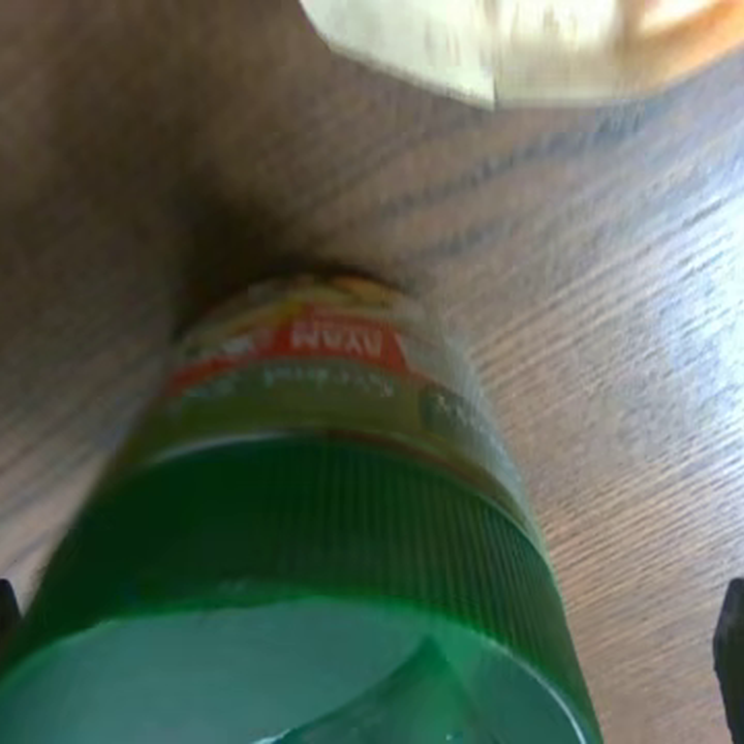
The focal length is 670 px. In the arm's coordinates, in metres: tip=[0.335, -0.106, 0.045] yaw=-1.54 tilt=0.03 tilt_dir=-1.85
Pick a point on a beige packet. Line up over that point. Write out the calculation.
Beige packet: pixel (501, 52)
Spot straight below the gripper: (367, 424)
Gap right in the picture: about 0.016 m
Gap up in the picture: about 0.072 m
Picture right, in the arm's axes = (cos(yaw), sin(yaw)) = (cos(-1.54), sin(-1.54)) = (0.031, -1.000)
Picture up, in the arm's axes = (-sin(yaw), cos(yaw)) = (1.000, 0.031)
Move = gap right * picture right + gap up * picture up = 0.016 * (0.031, -1.000) + 0.072 * (1.000, 0.031) = (0.072, -0.014) m
New position = tip + move = (0.335, -0.106) + (0.072, -0.014) = (0.407, -0.120) m
Distance to move = sqrt(0.072^2 + (-0.014)^2) = 0.073 m
Lined up before the move (within 0.02 m)? 0.073 >= 0.02, so no
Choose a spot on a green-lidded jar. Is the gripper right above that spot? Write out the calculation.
Green-lidded jar: pixel (300, 596)
Spot straight below the gripper: (367, 424)
Gap right in the picture: about -0.006 m
Gap up in the picture: about 0.032 m (measured parallel to the ground, though from here the point appears below the landing spot)
Picture right, in the arm's axes = (cos(yaw), sin(yaw)) = (cos(-1.54), sin(-1.54)) = (0.031, -1.000)
Picture up, in the arm's axes = (-sin(yaw), cos(yaw)) = (1.000, 0.031)
Move = gap right * picture right + gap up * picture up = -0.006 * (0.031, -1.000) + 0.032 * (1.000, 0.031) = (0.032, 0.007) m
New position = tip + move = (0.335, -0.106) + (0.032, 0.007) = (0.367, -0.099) m
Distance to move = sqrt(0.032^2 + 0.007^2) = 0.033 m
Lined up (within 0.02 m)? 0.033 >= 0.02, so no
